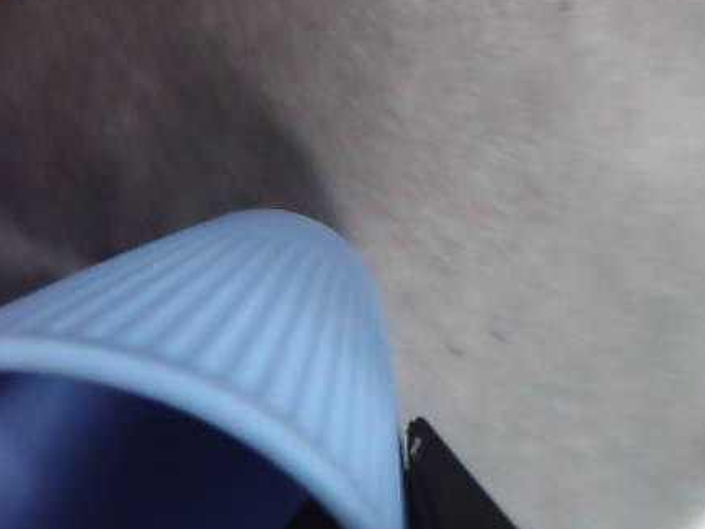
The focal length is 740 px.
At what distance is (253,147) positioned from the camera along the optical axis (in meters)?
0.21

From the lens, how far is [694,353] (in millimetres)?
232

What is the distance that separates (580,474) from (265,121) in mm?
148

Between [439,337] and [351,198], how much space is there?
0.05 meters

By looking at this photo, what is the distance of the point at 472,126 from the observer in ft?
0.71

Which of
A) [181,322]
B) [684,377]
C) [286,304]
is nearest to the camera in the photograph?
[181,322]

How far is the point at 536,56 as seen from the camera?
215mm

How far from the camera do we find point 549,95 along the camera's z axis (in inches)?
8.54

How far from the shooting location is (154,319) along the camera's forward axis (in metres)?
0.09

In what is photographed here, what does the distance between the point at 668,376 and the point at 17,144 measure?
205mm

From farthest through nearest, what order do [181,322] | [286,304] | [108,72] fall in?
[108,72], [286,304], [181,322]

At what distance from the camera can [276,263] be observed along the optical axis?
133 mm

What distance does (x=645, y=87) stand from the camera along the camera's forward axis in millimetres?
219

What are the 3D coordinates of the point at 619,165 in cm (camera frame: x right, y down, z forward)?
(8.1, -3.0, 22.1)

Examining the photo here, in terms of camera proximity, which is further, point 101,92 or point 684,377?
point 684,377

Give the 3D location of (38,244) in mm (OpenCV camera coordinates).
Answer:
(-87, -6, 214)

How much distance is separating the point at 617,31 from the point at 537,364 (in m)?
0.10

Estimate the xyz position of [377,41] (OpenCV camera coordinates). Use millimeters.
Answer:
(7, -64, 211)

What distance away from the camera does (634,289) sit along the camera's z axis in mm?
228

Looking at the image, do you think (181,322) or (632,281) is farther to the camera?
(632,281)

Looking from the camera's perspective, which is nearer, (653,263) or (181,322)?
(181,322)

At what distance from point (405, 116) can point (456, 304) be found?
0.06 metres

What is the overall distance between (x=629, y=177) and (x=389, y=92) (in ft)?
0.26
